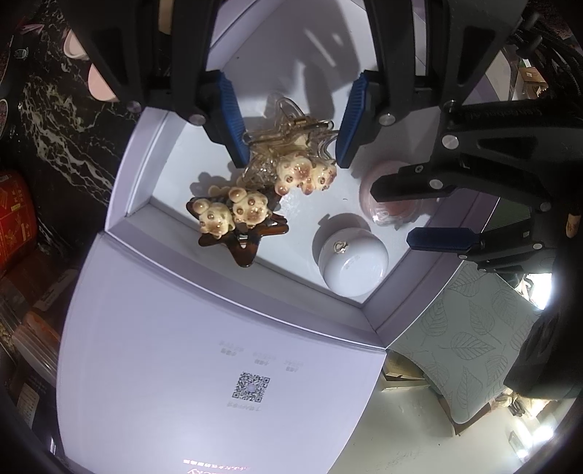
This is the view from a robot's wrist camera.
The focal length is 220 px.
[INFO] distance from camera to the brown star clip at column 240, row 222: 0.117 m
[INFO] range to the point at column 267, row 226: 0.126 m
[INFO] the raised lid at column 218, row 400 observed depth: 0.091 m
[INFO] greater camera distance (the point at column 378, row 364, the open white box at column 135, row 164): the point at column 378, row 364
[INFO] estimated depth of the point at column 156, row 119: 0.086 m
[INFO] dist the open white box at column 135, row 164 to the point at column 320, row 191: 0.120 m
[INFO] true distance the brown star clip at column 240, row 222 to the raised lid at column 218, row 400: 0.105 m
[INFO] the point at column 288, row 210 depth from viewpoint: 0.159 m
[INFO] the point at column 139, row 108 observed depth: 0.063 m
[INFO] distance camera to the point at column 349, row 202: 0.165 m
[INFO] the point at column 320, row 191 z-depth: 0.158 m
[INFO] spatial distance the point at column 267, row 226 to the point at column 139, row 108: 0.090 m
